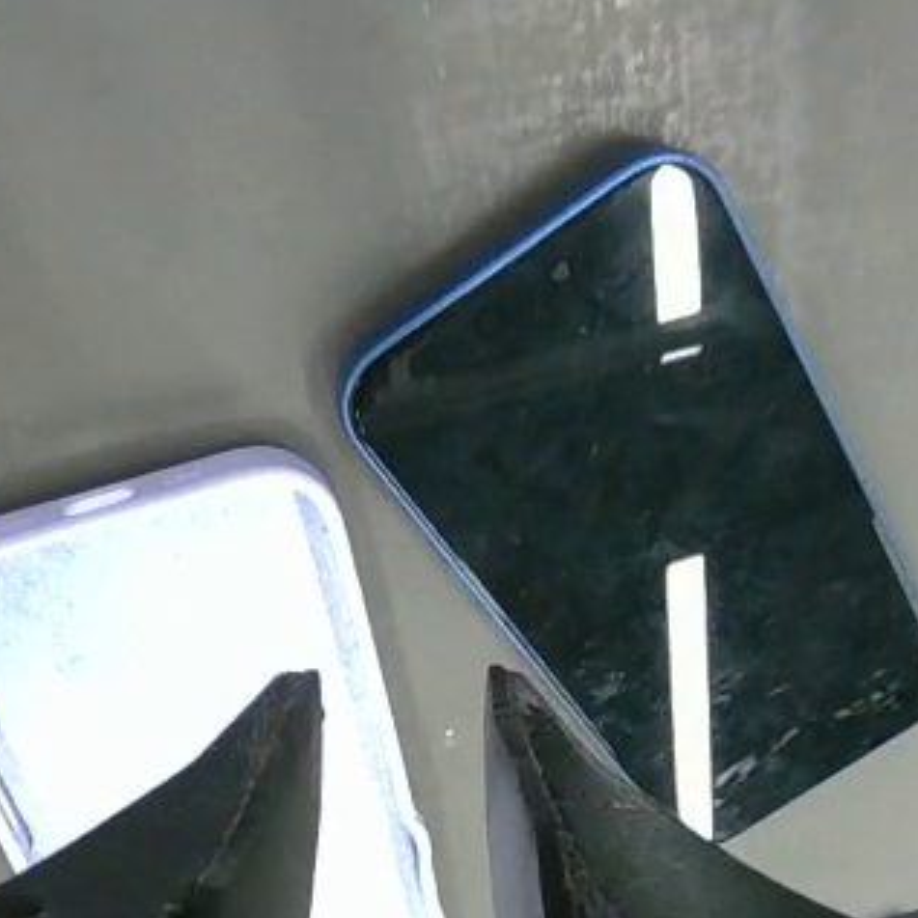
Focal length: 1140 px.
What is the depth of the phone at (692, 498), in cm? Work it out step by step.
True span ≈ 6.9 cm
Opposite edges: (508, 631), (823, 405)
Span in the image = √((823 − 508)² + (631 − 405)²) = 388 px
Depth = focal length × true span / span in the image = 1140 × 6.9 / 388 = 20.3 cm
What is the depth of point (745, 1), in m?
0.173
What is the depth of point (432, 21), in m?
0.166
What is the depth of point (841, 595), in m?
0.224
